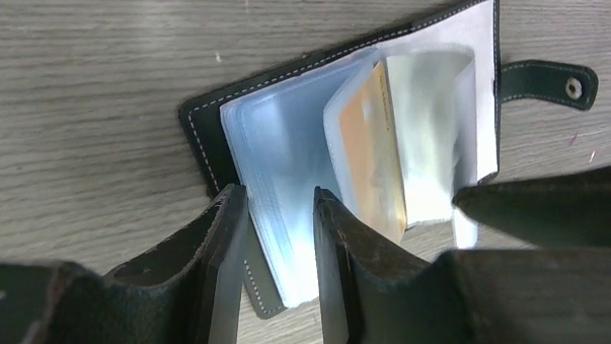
Question: Suppose the image is cut down the middle and the two halves trade places. Would the part of the card holder near <564, 84> then sit in the right-hand half?
Answer: No

Question: Which side edge, right or left, could the card holder near <564, 84> reach with the shorter sideways trip?
Answer: Right

